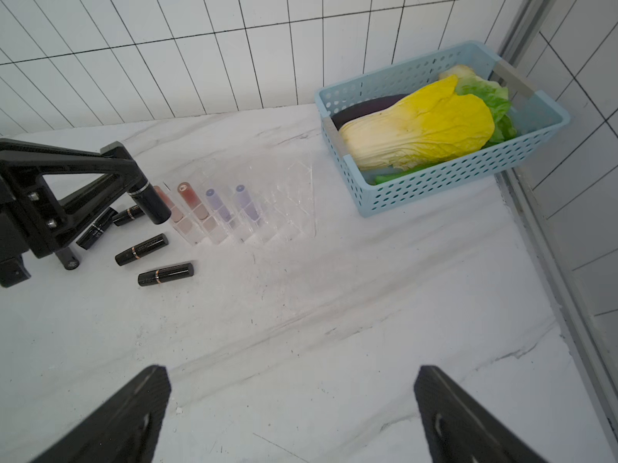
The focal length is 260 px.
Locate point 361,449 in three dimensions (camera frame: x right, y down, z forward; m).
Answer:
(0.056, 0.221, 0.285)

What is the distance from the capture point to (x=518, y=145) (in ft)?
1.25

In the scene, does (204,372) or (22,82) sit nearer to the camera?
(204,372)

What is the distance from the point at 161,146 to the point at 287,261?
37.9 centimetres

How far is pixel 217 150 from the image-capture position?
51.2cm

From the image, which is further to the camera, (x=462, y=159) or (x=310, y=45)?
(x=310, y=45)

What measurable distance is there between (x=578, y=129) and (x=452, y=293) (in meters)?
0.28

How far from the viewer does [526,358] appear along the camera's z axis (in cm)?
31.9

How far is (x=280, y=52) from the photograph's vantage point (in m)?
0.49

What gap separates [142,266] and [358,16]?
52.8 centimetres

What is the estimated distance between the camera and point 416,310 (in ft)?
1.15

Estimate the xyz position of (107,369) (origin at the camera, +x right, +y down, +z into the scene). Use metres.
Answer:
(-0.275, 0.175, 0.333)

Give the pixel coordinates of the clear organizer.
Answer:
(272, 201)

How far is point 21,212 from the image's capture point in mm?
155

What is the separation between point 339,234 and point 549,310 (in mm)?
272

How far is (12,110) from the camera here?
55.3cm

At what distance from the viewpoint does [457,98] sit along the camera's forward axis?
1.257 ft

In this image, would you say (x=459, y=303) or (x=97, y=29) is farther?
(x=97, y=29)
